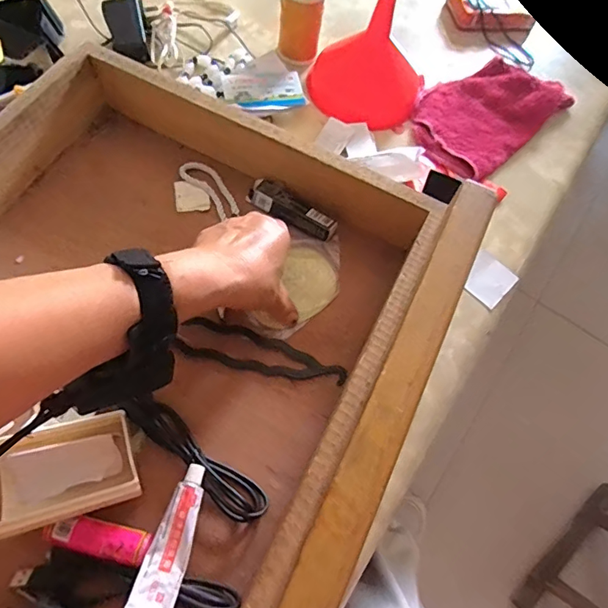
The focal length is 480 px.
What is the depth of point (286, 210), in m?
0.464
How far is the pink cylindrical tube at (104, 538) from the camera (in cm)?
33.5
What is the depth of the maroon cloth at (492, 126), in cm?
58.6
